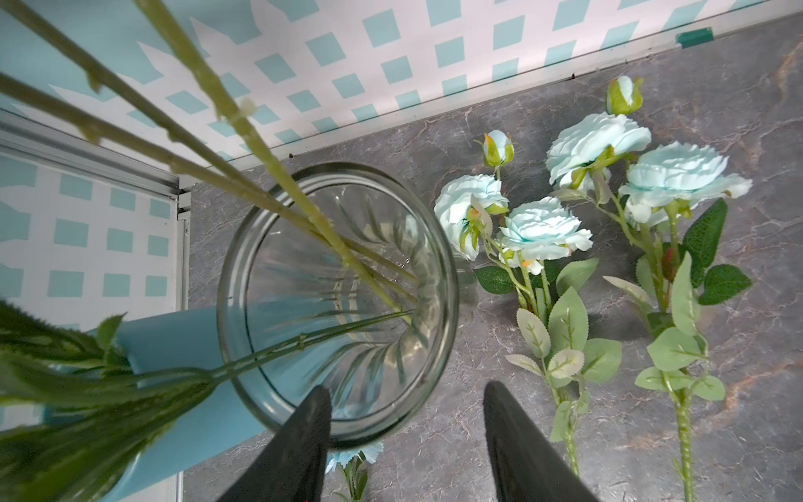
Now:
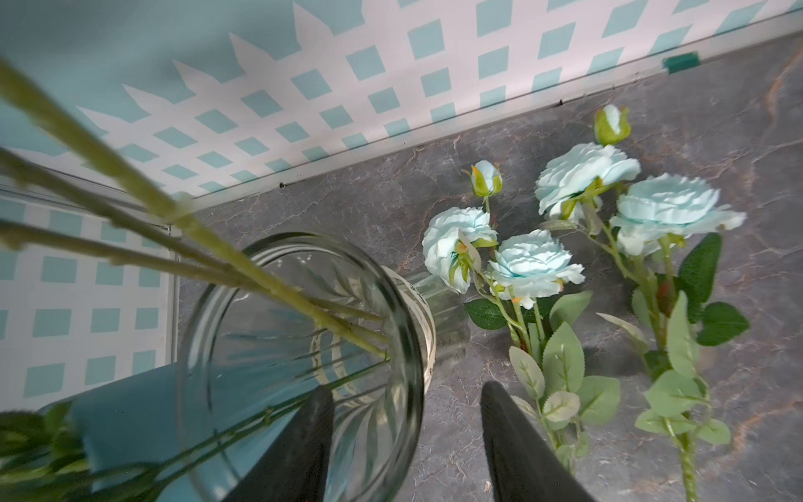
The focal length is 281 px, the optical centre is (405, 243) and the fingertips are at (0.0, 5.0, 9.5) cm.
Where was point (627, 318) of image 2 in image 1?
[631, 282]
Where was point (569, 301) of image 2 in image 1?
[575, 268]
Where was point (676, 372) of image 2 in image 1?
[678, 329]
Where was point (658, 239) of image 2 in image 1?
[666, 207]
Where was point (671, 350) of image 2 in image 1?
[674, 309]
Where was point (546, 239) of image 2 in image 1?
[557, 205]
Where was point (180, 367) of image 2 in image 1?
[222, 292]
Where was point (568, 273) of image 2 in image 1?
[576, 238]
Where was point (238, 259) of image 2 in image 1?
[285, 180]
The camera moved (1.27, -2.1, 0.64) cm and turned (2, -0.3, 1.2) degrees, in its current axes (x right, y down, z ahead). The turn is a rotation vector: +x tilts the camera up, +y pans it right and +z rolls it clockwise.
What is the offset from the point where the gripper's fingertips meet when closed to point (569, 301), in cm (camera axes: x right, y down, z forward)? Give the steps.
Same point in image 1: (575, 268)
Lens distortion: small, but non-square pixels can throw off triangulation
Depth by eye ≈ 24.6 cm
Right of the camera ≈ 14.4 cm
Down from the camera ≈ 4.8 cm
Offset = (right, down, depth) - fingertips = (14.4, 4.8, 24.6) - (0.0, 5.0, 9.5) = (14.4, -0.2, 15.1) cm
Between the fingers? no
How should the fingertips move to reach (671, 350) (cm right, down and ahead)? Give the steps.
Same point in image 1: (674, 309)
Lens distortion: small
Without the rotation = (674, 309) rotated by (-2, 0.3, -1.2) degrees = (681, 314)
Parallax in y = 314 - 350 = -36 px
Pixels from centre = 314 - 243 = 71 px
Depth = (focal length × move down - pixels from centre × move ahead) / parallax = (281 × (-2.1) - 71 × 0.64) / (-36) = (-590.1 - 45.44) / (-36) = -635.54 / (-36) = 17.7 cm
Right of the camera ≈ 16.8 cm
Down from the camera ≈ 6.3 cm
Offset = (right, down, depth) - fingertips = (16.8, 6.3, 17.7) - (0.0, 5.0, 9.5) = (16.8, 1.3, 8.2) cm
Between the fingers? no
